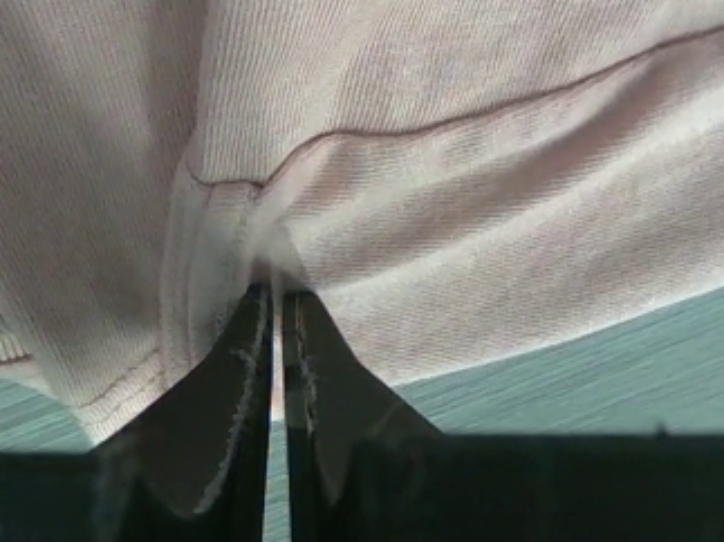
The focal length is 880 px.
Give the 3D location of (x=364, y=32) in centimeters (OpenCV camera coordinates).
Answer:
(0.0, -3.0, 10.8)

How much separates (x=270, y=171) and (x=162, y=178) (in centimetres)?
1.5

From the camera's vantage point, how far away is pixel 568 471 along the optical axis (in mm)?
35

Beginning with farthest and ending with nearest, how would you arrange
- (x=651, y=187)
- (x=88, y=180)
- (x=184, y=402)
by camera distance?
(x=651, y=187)
(x=88, y=180)
(x=184, y=402)

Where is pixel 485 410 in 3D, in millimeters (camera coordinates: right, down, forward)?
(28, 32, 210)

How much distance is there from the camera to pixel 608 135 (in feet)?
0.430

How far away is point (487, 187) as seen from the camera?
0.439 feet

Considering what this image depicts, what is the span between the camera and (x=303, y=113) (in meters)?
0.114

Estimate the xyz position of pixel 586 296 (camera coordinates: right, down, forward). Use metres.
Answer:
(0.038, 0.004, 0.153)

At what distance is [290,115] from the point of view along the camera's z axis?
0.113 m

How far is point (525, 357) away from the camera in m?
0.197

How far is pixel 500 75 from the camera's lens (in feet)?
0.397

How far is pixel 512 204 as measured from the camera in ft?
0.443

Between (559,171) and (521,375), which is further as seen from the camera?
(521,375)

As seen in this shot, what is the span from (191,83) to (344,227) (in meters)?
0.034

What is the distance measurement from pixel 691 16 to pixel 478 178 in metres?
0.037

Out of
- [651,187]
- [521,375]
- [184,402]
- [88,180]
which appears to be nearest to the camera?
[184,402]

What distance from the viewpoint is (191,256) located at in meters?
0.126

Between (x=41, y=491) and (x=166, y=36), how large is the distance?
80 millimetres

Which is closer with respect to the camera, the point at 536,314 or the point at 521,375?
the point at 536,314

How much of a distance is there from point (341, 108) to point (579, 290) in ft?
0.192

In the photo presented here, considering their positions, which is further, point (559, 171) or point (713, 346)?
point (713, 346)

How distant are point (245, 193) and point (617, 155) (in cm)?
5.6
